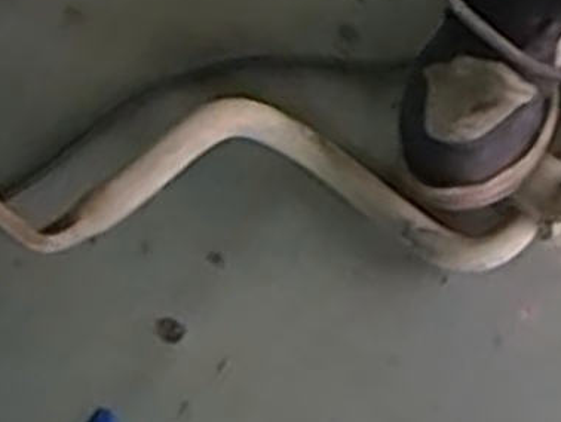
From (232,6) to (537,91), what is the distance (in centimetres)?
27.9

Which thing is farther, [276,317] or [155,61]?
[155,61]

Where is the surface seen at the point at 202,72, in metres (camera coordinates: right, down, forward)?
(-0.058, -0.105, 0.901)

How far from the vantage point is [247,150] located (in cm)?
86.1

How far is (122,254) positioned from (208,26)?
194 millimetres

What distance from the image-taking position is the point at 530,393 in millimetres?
782

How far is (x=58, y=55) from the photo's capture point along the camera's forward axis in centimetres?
93.2

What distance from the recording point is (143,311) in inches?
33.29

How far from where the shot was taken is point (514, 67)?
75.2 centimetres

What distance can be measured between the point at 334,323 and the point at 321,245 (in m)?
0.06

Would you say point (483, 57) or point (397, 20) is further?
point (397, 20)

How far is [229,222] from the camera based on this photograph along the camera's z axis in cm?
85.7

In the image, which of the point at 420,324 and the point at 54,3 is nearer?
the point at 420,324

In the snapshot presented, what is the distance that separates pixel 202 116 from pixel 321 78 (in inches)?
6.09

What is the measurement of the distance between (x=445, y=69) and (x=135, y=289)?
10.61 inches

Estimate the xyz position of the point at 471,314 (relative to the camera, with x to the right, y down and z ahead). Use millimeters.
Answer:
(131, 71, 802)

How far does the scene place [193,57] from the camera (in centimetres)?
91.1

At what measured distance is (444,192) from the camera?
748mm

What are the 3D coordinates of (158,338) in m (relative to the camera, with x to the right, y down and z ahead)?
(-0.083, 0.087, 0.830)

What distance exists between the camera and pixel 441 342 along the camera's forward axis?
796mm

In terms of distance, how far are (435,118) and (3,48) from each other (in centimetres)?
36.8
